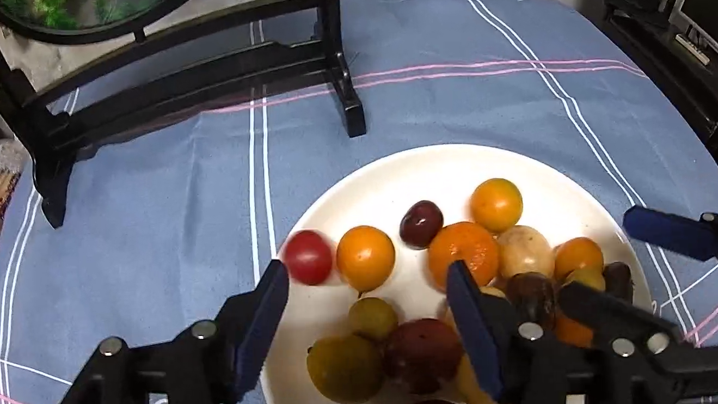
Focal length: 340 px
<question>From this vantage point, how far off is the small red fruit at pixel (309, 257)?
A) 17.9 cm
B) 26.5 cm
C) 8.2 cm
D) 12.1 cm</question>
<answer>A</answer>
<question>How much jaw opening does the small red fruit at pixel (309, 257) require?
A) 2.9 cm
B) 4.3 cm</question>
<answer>A</answer>
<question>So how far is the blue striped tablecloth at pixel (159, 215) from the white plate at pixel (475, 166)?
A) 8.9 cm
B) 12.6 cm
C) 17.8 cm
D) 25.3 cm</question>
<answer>D</answer>
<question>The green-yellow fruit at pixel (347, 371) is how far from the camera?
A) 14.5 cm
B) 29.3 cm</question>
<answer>A</answer>
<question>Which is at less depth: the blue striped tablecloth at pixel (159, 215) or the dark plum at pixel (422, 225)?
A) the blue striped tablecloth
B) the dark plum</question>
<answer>B</answer>
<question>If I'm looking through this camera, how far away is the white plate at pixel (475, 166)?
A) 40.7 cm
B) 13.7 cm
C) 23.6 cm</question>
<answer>C</answer>
